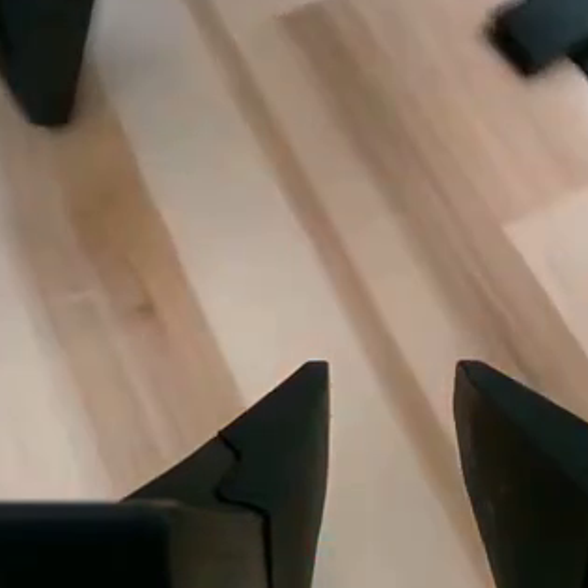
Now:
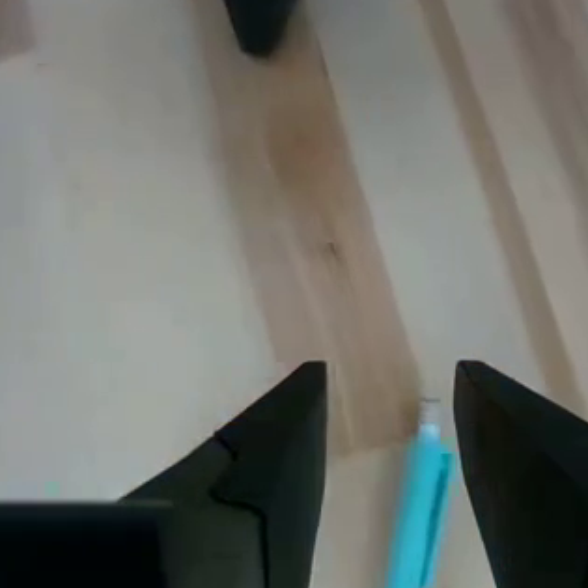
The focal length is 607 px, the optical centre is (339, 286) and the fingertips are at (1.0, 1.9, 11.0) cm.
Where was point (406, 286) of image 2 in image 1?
[228, 330]
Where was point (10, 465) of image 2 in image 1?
out of view
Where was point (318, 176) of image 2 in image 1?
[128, 241]
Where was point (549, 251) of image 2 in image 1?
[377, 265]
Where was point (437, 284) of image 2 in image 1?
[263, 321]
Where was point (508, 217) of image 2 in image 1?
[329, 240]
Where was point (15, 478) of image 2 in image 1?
out of view
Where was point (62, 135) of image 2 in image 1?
out of view
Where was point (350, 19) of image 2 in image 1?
[147, 86]
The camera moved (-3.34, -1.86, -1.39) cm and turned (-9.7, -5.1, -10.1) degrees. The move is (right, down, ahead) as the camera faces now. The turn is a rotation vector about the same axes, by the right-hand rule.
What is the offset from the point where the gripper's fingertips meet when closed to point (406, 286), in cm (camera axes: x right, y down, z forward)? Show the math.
In image 1: (228, 330)
Lens distortion: small
With the camera's turn undone = (228, 330) rotated by (9.7, 5.1, 10.1) degrees = (286, 212)
Shift in x = 286 - 406 = -120 px
Pixels from centre = 286 - 339 = -53 px
Depth = (focal length * move right - pixels from centre * move ahead) / shift = (607 * (-3.34) - (-53) * (-1.39)) / (-120) = (-2027.38 - 73.67) / (-120) = -2101.05 / (-120) = 17.5 cm
Right of the camera = (x - centre x) * depth / focal length = (406 - 339) * 17.5 / 607 = 1.9 cm
Down from the camera = (y - centre y) * depth / focal length = (286 - 286) * 17.5 / 607 = 0.0 cm
Offset = (right, down, depth) - fingertips = (1.9, 0.0, 17.5) - (1.0, 1.9, 11.0) = (0.9, -1.9, 6.5) cm
If I closed now, would that point be between the fingertips? no
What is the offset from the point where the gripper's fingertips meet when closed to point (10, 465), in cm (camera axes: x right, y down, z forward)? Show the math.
In image 1: out of view, so can't triangulate
Depth: about 16.8 cm
Right of the camera = (x - centre x) * depth / focal length = (10 - 339) * 16.8 / 607 = -9.1 cm
Down from the camera = (y - centre y) * depth / focal length = (465 - 286) * 16.8 / 607 = 5.0 cm
Offset = (right, down, depth) - fingertips = (-9.1, 5.0, 16.8) - (1.0, 1.9, 11.0) = (-10.1, 3.1, 5.8) cm
If I closed now, would that point be between the fingertips? no
